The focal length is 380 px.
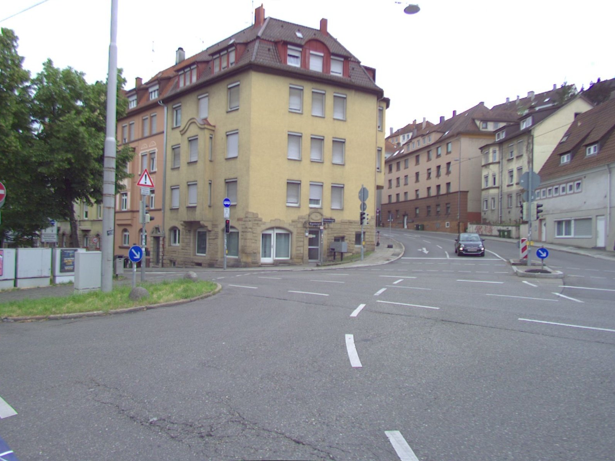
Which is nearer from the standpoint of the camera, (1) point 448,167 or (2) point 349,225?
(2) point 349,225

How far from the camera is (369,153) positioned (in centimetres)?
2924

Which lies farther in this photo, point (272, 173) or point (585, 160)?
point (585, 160)

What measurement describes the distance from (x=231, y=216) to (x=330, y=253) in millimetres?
7461

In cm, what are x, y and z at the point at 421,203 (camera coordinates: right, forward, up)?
(1883, 6528, 435)

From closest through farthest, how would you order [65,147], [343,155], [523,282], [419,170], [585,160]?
[523,282] → [65,147] → [343,155] → [585,160] → [419,170]

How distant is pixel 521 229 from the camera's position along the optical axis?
4170 centimetres

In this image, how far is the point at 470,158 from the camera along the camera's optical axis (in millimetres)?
55652

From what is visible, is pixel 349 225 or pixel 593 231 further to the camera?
pixel 593 231

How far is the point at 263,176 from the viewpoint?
25.4 m

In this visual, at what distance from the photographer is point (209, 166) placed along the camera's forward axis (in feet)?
88.6

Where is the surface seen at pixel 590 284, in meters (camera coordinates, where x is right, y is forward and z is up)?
(8.82, 12.72, -1.65)

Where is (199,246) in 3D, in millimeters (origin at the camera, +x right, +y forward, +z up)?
(-8372, 29149, -1200)

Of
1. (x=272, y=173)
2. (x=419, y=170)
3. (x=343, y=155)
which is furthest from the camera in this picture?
(x=419, y=170)

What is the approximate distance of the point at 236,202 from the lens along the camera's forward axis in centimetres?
2562

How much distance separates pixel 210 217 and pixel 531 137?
119ft

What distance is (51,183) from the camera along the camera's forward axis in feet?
55.3

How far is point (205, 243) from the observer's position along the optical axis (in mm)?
27547

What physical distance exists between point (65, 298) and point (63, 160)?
684 cm

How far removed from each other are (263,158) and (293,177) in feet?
8.29

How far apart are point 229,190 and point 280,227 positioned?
4323 millimetres

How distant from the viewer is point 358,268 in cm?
2186

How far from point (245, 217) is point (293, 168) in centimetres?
482
